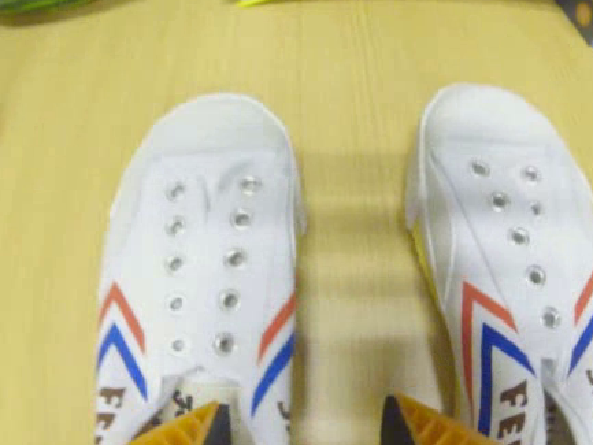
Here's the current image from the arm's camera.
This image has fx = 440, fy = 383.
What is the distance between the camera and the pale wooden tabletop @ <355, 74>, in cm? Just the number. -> 25
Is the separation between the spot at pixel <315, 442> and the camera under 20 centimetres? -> yes
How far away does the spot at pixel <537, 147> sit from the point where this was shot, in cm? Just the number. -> 18
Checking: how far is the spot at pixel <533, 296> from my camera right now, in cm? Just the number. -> 14
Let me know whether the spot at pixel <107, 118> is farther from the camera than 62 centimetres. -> no
